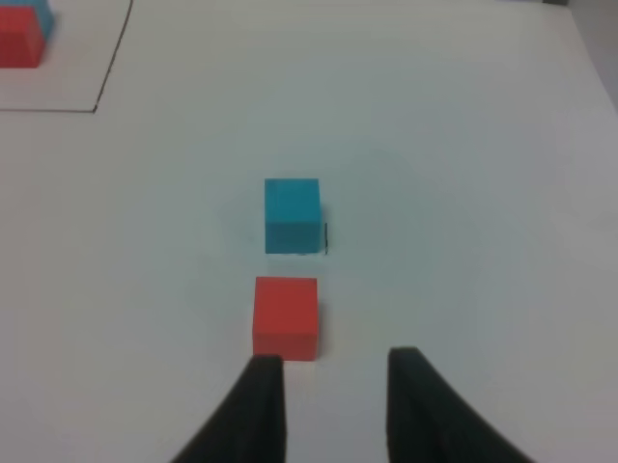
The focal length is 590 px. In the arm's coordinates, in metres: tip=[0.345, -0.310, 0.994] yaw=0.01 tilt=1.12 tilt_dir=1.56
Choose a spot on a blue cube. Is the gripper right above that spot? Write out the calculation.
Blue cube: at (291, 214)
Going straight down, the gripper lands: below the picture
Error right in the picture: about 0.001 m
Error up in the picture: about 0.228 m
Picture right, in the arm's axes = (cos(yaw), sin(yaw)) = (cos(0.01), sin(0.01)) = (1.000, 0.010)
Picture up, in the arm's axes = (-sin(yaw), cos(yaw)) = (-0.010, 1.000)
Move = error right * picture right + error up * picture up = 0.001 * (1.000, 0.010) + 0.228 * (-0.010, 1.000) = (-0.001, 0.228) m
Target = tip + move = (0.345, -0.310) + (-0.001, 0.228) = (0.344, -0.082) m
Length of the move = sqrt((-0.001)^2 + 0.228^2) = 0.228 m
Lined up (within 0.02 m)? 0.228 >= 0.02, so no
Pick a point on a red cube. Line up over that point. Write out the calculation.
Red cube: at (286, 315)
Going straight down, the gripper lands: below the picture
Error right in the picture: about -0.001 m
Error up in the picture: about 0.146 m
Picture right, in the arm's axes = (cos(yaw), sin(yaw)) = (cos(0.01), sin(0.01)) = (1.000, 0.010)
Picture up, in the arm's axes = (-sin(yaw), cos(yaw)) = (-0.010, 1.000)
Move = error right * picture right + error up * picture up = -0.001 * (1.000, 0.010) + 0.146 * (-0.010, 1.000) = (-0.002, 0.146) m
Target = tip + move = (0.345, -0.310) + (-0.002, 0.146) = (0.343, -0.164) m
Length of the move = sqrt((-0.002)^2 + 0.146^2) = 0.146 m
Lined up already (within 0.02 m)? 0.146 >= 0.02, so no
